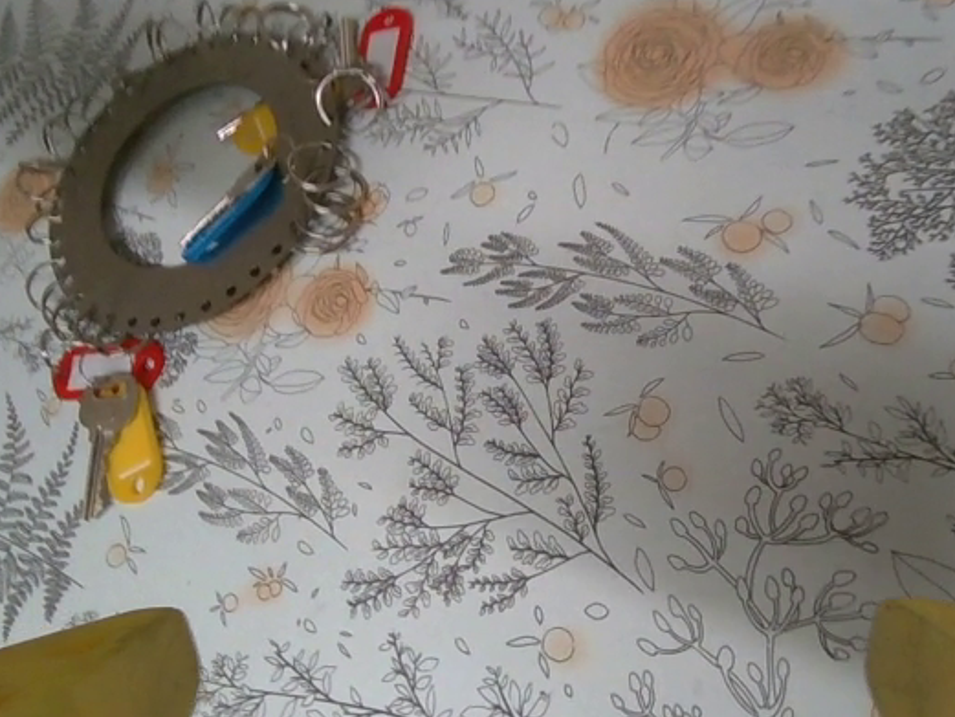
Is the target, the blue-tagged key located at (255, 191), left or right of where the fingers are?
Answer: left
What forward advance puts the fingertips level with the curved perforated metal plate located at (125, 296)? Use cm. Just the number.
Answer: 19.7
how much sideways and how much vertical for the gripper to target the red tag located at (385, 39)
Use cm. Just the number. Positive means right and down.
Answer: (-5.5, -6.9)
As the gripper's camera sees it, which way, up or down, to aim at the blue-tagged key located at (255, 191)?
Answer: up
